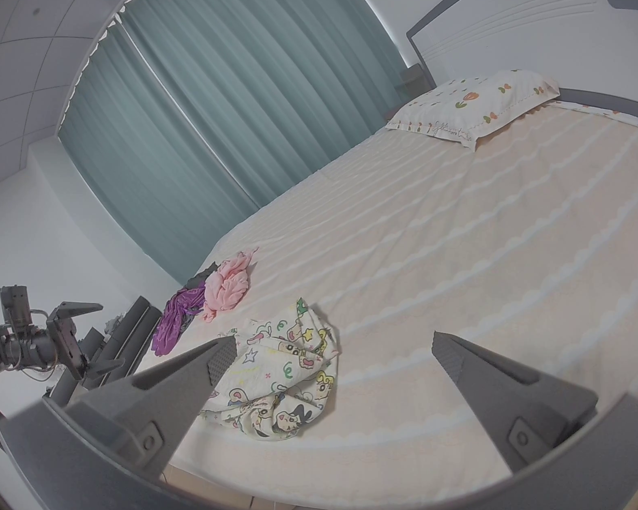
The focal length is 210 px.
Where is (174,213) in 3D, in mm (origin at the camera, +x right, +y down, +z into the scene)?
(-1505, -397, 1908)

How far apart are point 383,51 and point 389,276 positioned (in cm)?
175.9

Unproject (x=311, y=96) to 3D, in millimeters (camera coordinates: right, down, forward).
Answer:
(-67, -1182, 1319)

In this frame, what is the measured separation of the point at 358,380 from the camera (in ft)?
0.808

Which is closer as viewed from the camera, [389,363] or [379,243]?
[389,363]

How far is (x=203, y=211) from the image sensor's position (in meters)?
1.897

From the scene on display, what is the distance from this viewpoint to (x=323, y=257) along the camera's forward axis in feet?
1.665

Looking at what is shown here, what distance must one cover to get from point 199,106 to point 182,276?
6.582ft

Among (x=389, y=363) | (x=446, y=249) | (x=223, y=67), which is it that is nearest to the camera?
(x=389, y=363)

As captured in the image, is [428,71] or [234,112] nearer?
[428,71]

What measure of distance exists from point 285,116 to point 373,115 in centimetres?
69.6

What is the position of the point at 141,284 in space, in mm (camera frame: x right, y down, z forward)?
(-2110, 395, 2066)

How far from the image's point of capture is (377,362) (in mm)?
249

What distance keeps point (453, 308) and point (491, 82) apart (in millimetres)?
679

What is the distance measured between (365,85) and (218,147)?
1.308 metres

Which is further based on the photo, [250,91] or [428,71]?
[250,91]

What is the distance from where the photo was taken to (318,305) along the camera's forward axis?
15.68 inches

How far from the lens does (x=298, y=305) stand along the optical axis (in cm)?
37.8

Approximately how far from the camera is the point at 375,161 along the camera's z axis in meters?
0.784

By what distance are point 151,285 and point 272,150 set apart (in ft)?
7.105

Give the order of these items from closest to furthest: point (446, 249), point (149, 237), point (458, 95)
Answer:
point (446, 249) → point (458, 95) → point (149, 237)

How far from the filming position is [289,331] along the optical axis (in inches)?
13.82

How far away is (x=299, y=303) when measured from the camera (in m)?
0.380
